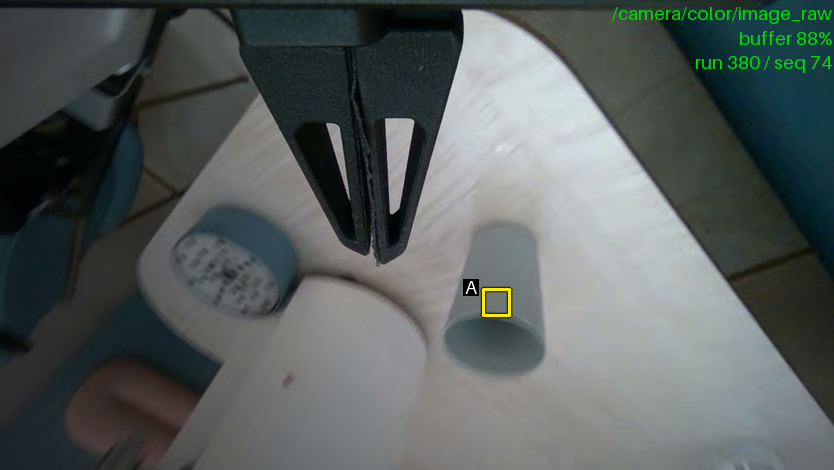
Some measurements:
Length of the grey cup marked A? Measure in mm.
127 mm
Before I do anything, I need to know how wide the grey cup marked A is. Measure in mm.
70 mm
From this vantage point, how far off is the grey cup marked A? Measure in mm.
303 mm
